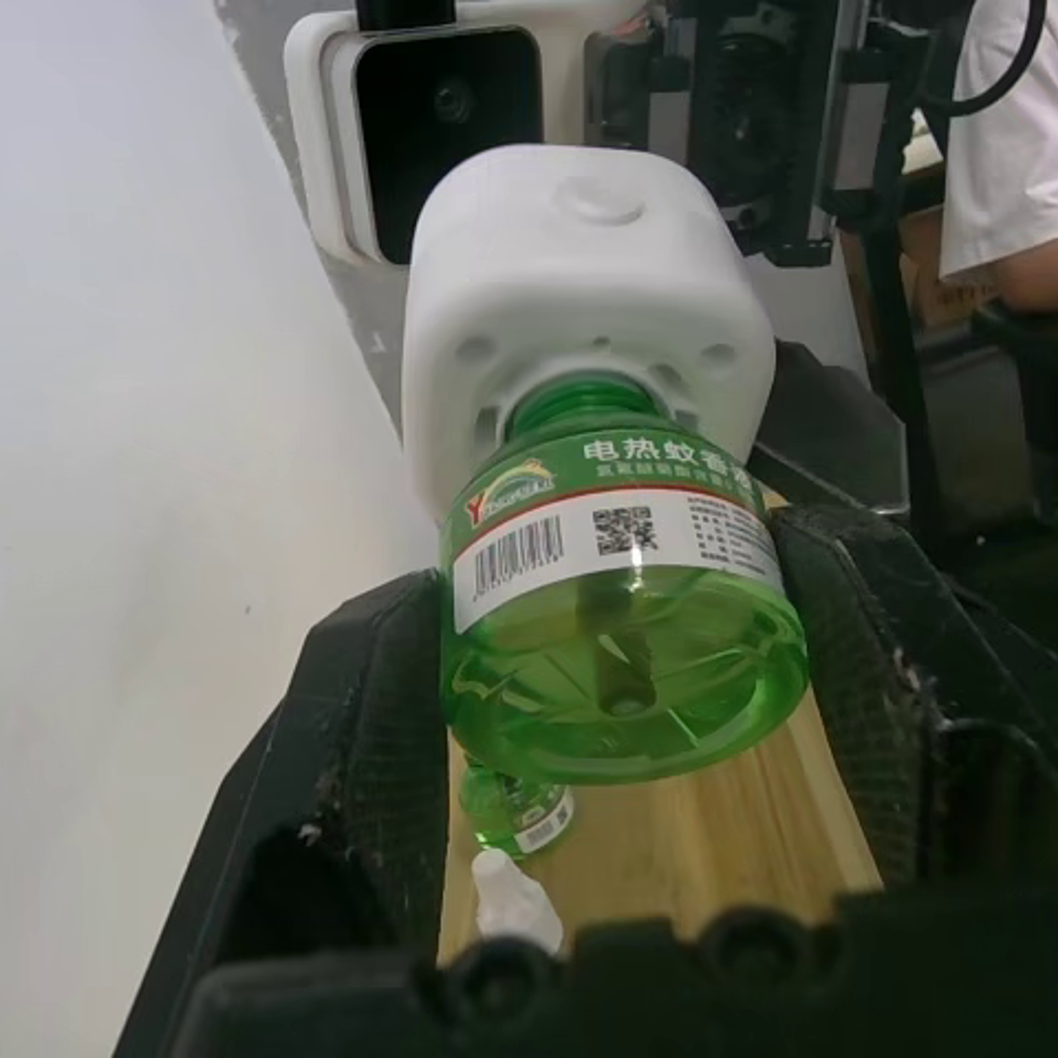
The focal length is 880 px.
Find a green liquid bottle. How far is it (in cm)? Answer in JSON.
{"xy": [631, 594], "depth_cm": 8.9}
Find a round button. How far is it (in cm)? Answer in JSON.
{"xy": [591, 199], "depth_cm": 12.1}
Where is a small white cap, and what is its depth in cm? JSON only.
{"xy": [512, 904], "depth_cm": 31.2}
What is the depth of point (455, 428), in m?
0.121
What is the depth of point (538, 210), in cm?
12.0
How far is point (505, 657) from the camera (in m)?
0.094
